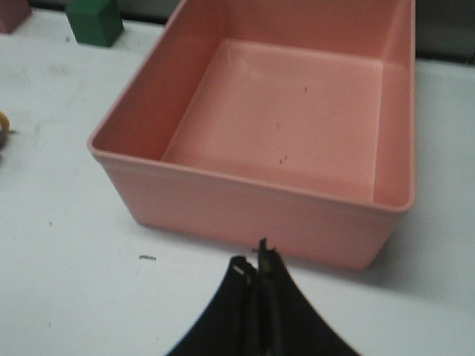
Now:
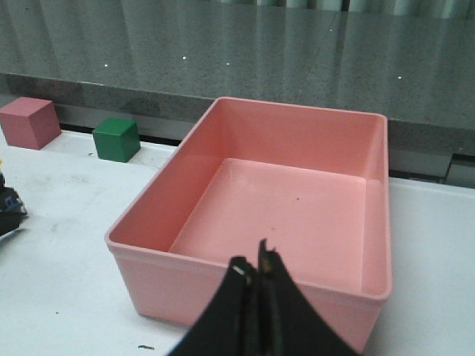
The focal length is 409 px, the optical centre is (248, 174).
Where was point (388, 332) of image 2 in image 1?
[401, 233]
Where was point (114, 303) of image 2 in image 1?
[111, 210]
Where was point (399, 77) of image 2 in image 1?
out of view
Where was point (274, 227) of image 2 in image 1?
[279, 123]
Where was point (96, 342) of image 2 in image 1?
[97, 252]
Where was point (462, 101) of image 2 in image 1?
out of view
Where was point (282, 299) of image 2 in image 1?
on the gripper
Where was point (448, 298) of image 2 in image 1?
[468, 195]
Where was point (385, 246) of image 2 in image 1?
[409, 150]
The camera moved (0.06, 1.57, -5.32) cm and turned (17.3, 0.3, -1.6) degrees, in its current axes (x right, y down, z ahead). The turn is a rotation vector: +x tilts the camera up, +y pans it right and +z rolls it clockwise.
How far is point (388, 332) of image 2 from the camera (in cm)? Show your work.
Same point in image 1: (401, 233)
Lens distortion: small
With the camera's turn undone = (401, 233) rotated by (-17.3, -0.3, 1.6) degrees = (410, 374)
Parallax in y = 374 - 332 = 42 px
Pixels from centre = 374 - 174 = 200 px
Depth = (focal length * move down - pixels from centre * move ahead) / parallax = (409 * 1.57 - 200 * (-5.32)) / 42 = (642.13 - (-1064)) / 42 = 1706.13 / 42 = 40.6 cm
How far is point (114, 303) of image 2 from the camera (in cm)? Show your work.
Same point in image 1: (111, 210)
Lens distortion: small
With the camera's turn undone = (111, 210) rotated by (-17.3, -0.3, 1.6) degrees = (95, 338)
Parallax in y = 338 - 303 = 35 px
Pixels from centre = 338 - 174 = 164 px
Depth = (focal length * move down - pixels from centre * move ahead) / parallax = (409 * 1.57 - 164 * (-5.32)) / 35 = (642.13 - (-872.48)) / 35 = 1514.61 / 35 = 43.3 cm
